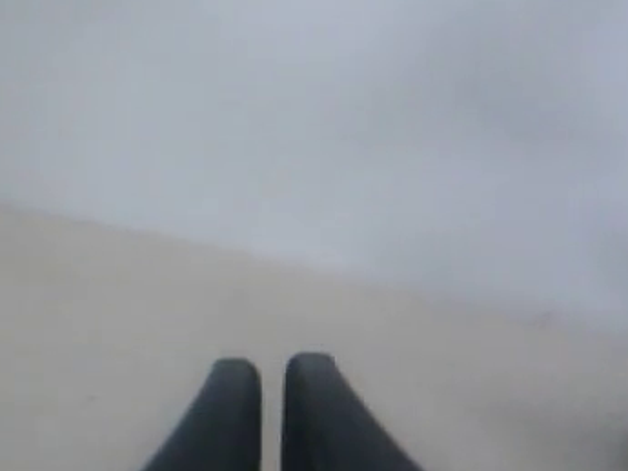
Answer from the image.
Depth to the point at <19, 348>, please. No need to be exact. 53 centimeters
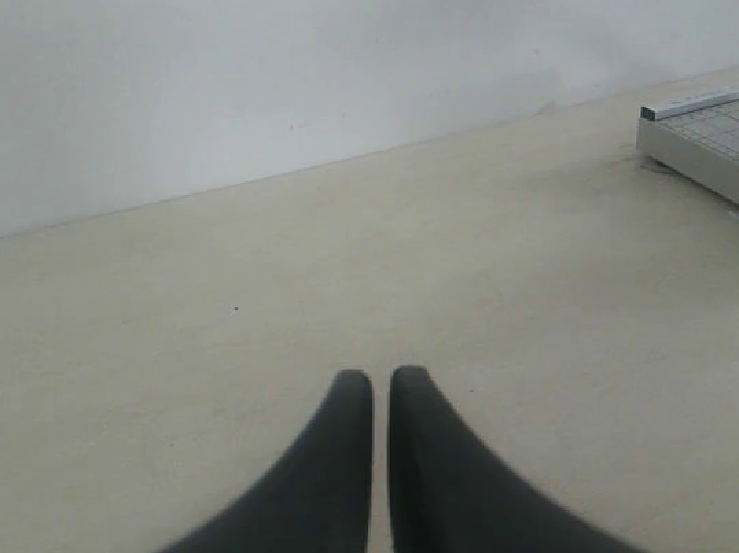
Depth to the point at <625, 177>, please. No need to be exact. 58 centimeters
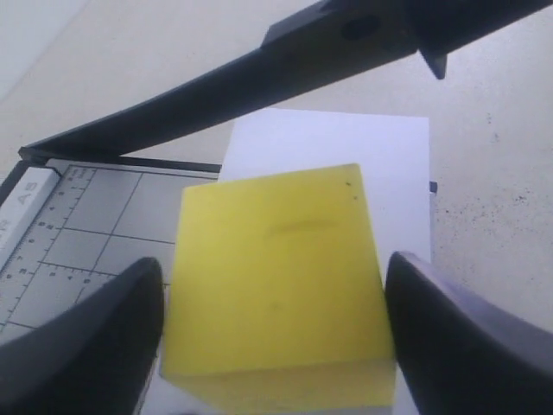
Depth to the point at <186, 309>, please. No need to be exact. 12 centimeters
